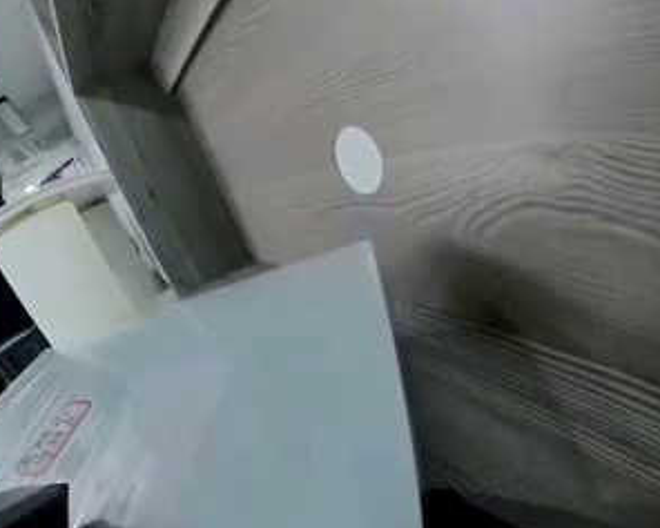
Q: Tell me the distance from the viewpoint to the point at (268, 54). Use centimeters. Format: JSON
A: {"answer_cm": 25.5}
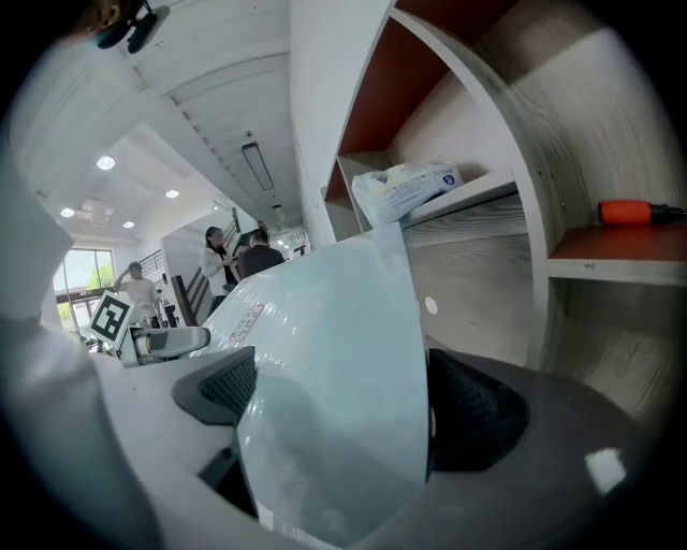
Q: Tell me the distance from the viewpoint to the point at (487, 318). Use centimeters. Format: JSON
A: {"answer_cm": 23.5}
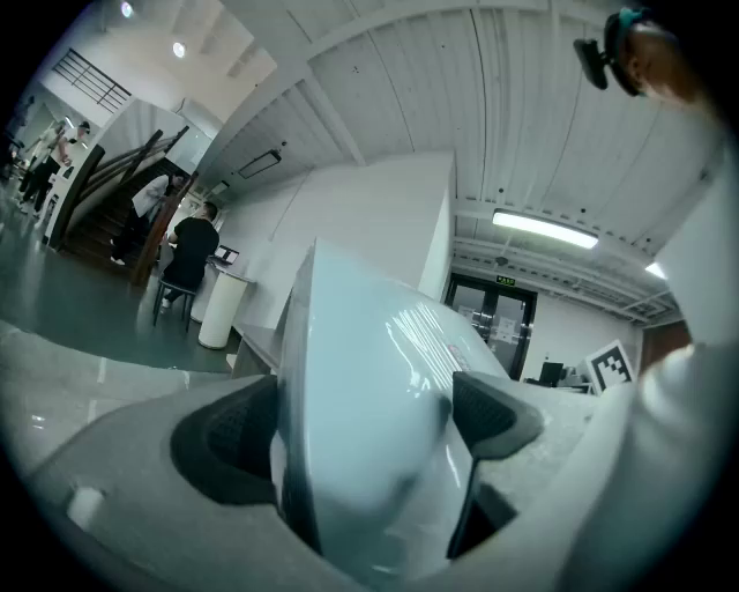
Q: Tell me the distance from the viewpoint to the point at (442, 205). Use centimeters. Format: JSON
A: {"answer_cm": 127.5}
